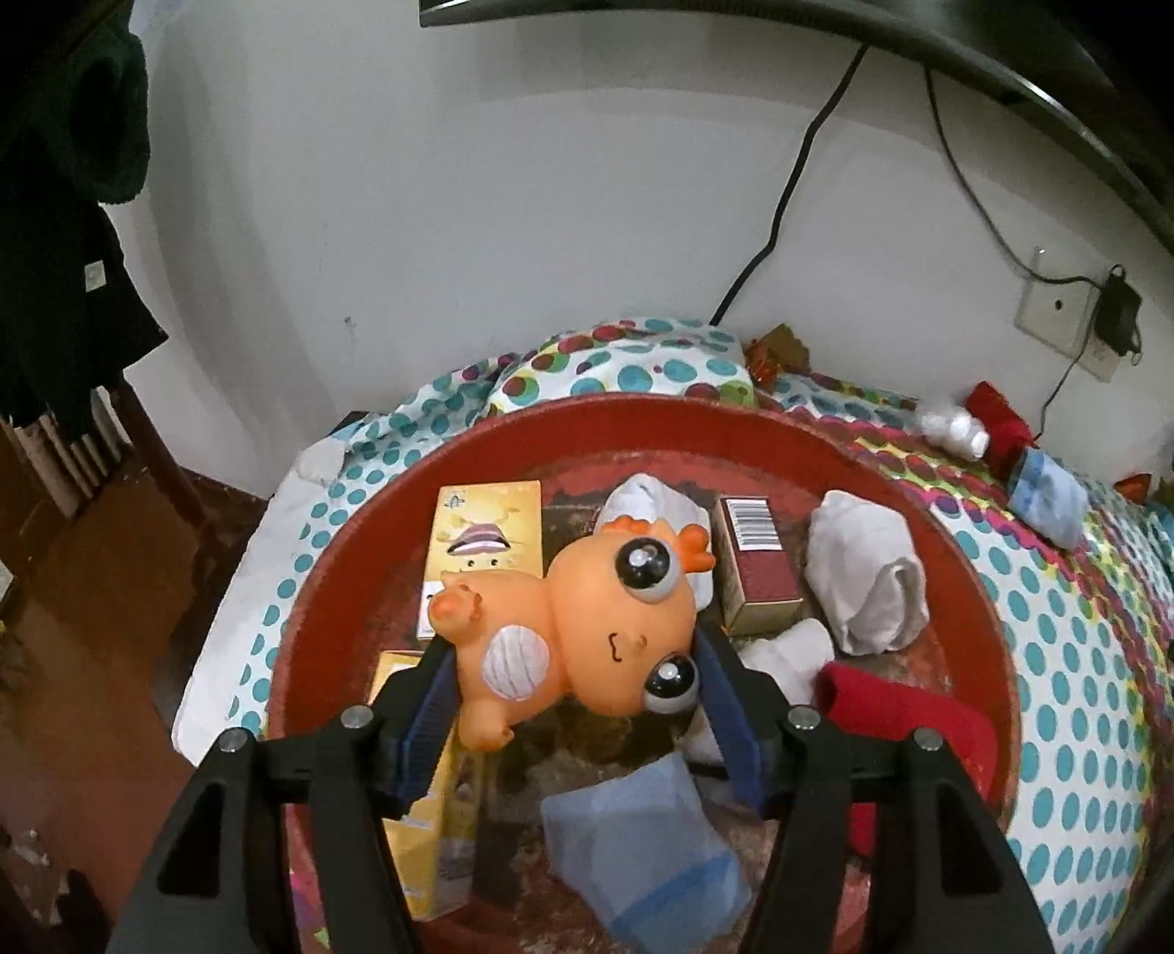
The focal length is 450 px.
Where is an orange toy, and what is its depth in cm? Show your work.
Pixel: (601, 630)
Edge pixels: (456, 655), (694, 604)
Apparent span = sqrt((694 - 456)^2 + (655 - 604)^2) = 243 px
True span: about 5.8 cm
Distance = focal length * true span / apparent span = 450 * 5.8 / 243 = 10.7 cm
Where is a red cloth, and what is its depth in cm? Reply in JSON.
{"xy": [862, 704], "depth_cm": 11.1}
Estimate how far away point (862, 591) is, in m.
0.158
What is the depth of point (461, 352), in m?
0.483
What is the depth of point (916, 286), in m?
0.270
